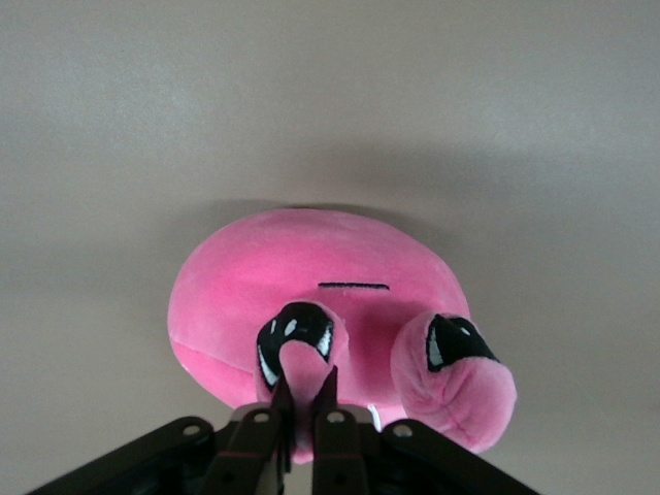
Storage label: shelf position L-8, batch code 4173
The toy near [309, 278] and the spot at pixel [462, 72]: distance?
20.1 centimetres
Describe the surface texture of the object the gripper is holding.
Soft, fuzzy plush fabric
Using depth, how far is the spot at pixel [550, 180] from the spot at pixel [88, 56]?
34.8 centimetres
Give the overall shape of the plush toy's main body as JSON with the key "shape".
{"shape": "rounded oval"}
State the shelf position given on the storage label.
The shelf position is L-8.
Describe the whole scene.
A pink plush toy with a rounded body and two bulging eyes lies on a plain grey surface. The black jaws of a gripper reach in from the bottom of the view and are closed around one of the eyes. Soft shadows fall on the surface around the toy.
Is the toy near [309, 278] more in the foreground than the spot at pixel [88, 56]?
yes
